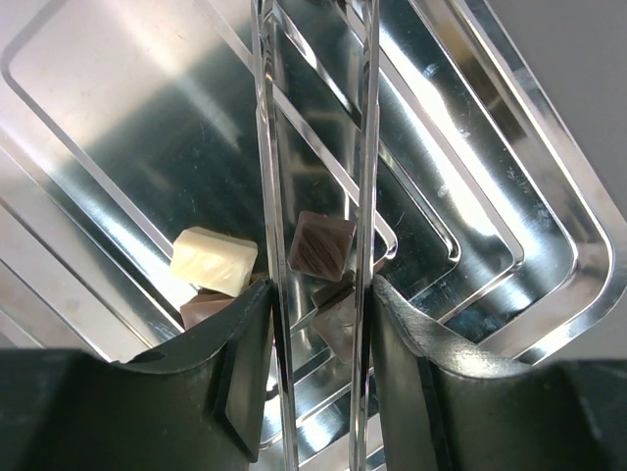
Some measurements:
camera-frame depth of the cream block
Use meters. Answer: 0.167
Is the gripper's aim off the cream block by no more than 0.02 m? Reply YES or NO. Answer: NO
